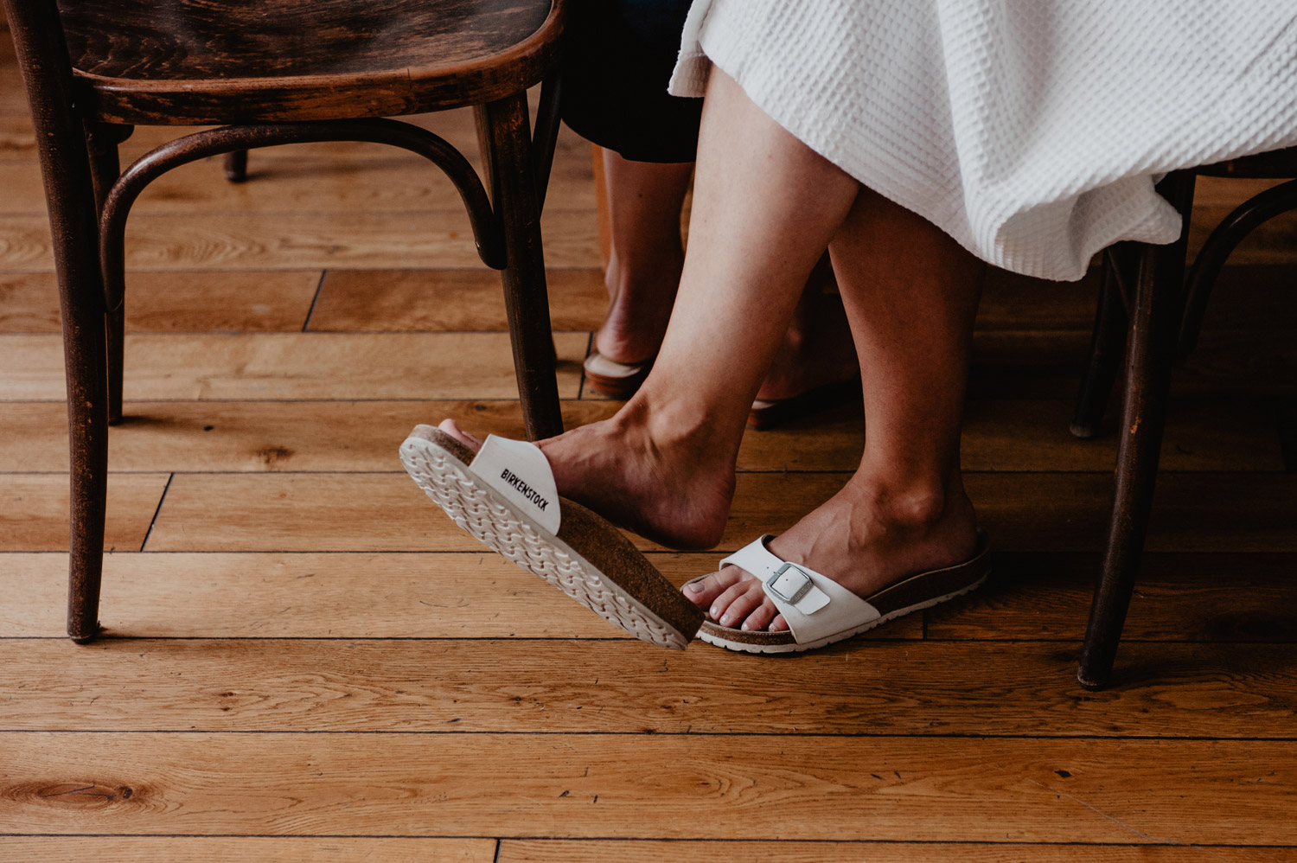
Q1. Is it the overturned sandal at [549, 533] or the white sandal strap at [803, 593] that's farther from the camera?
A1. the white sandal strap

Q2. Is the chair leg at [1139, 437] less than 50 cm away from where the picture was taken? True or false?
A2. false

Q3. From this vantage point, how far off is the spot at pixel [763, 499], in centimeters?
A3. Maybe 129.4 cm.

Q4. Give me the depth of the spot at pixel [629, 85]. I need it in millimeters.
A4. 1224 mm, roughly.

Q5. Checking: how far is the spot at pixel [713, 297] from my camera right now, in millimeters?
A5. Estimated at 981 mm.

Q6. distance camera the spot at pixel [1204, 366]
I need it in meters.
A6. Maybe 1.433 m.

